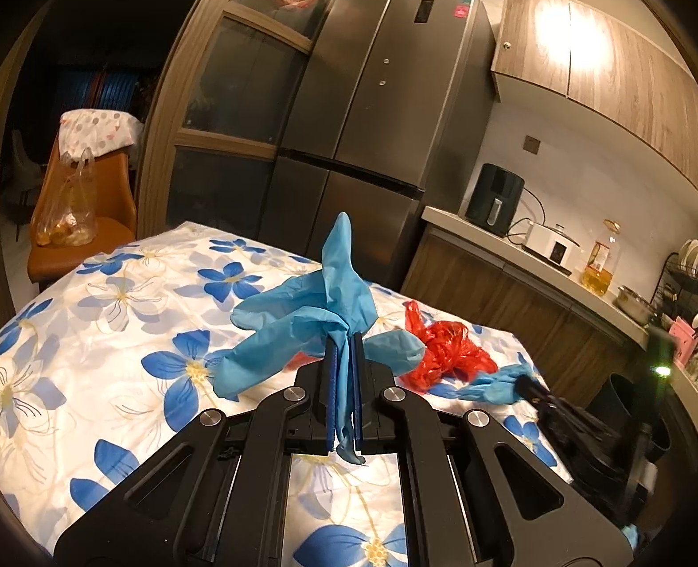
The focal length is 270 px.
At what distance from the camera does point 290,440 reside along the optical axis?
0.065 metres

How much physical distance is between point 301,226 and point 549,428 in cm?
109.8

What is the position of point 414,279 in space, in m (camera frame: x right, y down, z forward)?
(0.249, -0.014, 1.016)

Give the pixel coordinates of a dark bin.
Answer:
(627, 392)

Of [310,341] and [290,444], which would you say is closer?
[290,444]

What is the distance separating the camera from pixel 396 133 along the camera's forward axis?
801mm

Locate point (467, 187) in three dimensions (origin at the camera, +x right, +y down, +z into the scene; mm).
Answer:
(649, -519, 1310)

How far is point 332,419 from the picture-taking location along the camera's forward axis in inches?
2.85

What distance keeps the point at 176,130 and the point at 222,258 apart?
79.5 cm

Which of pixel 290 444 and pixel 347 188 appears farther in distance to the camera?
pixel 347 188

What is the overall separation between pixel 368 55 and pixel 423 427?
1.172 metres

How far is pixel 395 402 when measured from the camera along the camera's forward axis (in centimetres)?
7.4

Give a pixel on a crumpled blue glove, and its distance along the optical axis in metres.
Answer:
(312, 321), 0.121 metres

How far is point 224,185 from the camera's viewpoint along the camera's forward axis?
3.559ft

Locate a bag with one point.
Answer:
(77, 215)

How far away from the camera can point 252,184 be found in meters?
1.193

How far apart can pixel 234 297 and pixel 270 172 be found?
1109 mm

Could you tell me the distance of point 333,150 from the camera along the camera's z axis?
95.6cm

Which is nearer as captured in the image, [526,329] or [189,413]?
[189,413]

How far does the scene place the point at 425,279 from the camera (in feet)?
3.240
